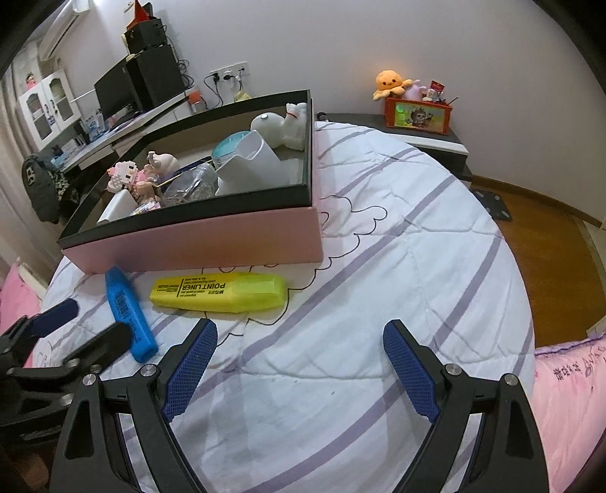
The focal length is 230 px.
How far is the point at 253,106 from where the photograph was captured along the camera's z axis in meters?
0.262

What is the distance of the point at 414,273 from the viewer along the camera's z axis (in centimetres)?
13.2

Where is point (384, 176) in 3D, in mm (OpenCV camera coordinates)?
(77, -76, 192)

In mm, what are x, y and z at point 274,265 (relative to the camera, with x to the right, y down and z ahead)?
(-16, 3, 155)

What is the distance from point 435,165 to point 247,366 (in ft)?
0.811

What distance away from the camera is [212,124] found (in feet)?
0.916

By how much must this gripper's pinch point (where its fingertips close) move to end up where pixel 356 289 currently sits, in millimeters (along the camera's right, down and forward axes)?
(33, -19, 4)

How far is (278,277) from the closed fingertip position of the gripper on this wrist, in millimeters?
30

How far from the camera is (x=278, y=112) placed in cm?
26.6

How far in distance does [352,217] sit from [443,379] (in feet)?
0.424

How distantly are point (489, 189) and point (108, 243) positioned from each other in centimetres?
180.6

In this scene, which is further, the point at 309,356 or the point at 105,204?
the point at 105,204

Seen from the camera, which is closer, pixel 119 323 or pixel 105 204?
pixel 119 323

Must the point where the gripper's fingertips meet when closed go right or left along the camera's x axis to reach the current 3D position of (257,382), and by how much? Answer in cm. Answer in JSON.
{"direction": "left", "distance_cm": 2.3}

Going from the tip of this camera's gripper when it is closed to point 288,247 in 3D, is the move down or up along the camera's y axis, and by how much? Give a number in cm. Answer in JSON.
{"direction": "up", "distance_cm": 4.4}

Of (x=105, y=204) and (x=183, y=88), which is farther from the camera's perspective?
(x=183, y=88)

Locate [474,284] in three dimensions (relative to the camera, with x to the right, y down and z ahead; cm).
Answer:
(11.2, 1.6, 11.8)

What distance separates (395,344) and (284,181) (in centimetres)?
13.6

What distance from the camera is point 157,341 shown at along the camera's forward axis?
0.132 metres

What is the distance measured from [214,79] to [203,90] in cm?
10.7

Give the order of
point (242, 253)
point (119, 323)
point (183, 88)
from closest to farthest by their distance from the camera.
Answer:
point (119, 323), point (242, 253), point (183, 88)

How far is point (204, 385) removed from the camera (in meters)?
0.112

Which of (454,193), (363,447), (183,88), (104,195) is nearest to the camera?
(363,447)

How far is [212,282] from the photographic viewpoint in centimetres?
13.9

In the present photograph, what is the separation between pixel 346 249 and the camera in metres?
0.152

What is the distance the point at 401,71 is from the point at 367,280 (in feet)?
4.184

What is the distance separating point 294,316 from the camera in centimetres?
13.0
